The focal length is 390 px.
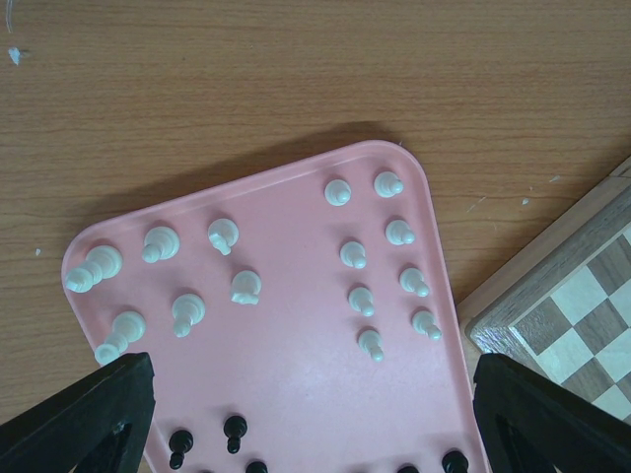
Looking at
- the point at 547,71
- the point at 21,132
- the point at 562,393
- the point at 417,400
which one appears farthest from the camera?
the point at 417,400

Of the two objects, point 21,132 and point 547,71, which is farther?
point 547,71

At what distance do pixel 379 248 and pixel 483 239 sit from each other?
7.4 centimetres

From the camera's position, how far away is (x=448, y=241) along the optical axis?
10.07 inches

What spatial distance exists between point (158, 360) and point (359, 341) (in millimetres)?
131

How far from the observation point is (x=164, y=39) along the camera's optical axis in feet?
0.69

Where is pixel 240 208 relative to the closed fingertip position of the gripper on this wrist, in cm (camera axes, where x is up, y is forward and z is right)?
(5.2, 13.6, -4.4)

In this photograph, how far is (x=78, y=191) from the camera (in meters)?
0.22

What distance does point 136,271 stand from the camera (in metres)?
0.23

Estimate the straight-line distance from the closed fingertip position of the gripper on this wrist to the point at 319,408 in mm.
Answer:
192

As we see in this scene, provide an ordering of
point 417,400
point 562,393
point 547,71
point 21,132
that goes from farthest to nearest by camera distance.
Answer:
point 417,400 > point 547,71 > point 21,132 > point 562,393

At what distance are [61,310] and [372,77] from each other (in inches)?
9.26

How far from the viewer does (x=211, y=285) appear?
0.24 m

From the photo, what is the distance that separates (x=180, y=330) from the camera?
0.21 m

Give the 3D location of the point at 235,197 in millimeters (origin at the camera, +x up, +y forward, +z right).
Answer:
(24, 230, -46)

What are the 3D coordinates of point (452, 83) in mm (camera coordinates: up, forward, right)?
(95, 234, 85)

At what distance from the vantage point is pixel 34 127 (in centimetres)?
21.1

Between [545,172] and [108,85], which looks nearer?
[108,85]

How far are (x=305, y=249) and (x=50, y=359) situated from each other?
0.17 meters

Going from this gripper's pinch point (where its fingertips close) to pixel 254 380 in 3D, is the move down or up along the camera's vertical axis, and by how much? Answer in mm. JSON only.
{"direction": "down", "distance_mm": 61}

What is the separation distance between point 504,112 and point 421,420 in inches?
8.65

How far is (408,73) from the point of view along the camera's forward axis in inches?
9.02

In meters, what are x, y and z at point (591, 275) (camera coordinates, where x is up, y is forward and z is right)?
(-0.024, 0.245, 0.180)

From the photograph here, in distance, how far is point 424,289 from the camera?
23.3 cm

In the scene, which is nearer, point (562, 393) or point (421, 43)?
point (562, 393)

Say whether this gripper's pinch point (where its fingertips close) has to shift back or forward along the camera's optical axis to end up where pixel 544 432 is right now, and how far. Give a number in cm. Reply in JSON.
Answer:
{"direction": "back", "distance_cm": 2.9}

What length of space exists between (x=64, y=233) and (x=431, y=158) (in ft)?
0.74
